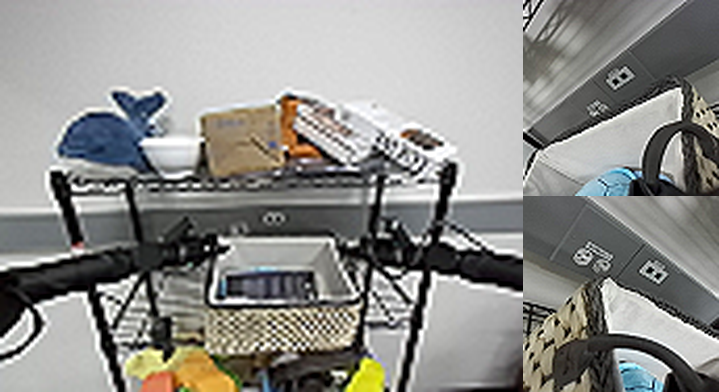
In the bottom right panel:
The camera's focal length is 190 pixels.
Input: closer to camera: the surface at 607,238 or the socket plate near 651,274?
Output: surface at 607,238
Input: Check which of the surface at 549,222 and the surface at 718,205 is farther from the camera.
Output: surface at 718,205
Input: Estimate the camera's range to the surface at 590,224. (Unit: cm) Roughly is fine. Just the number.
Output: 32
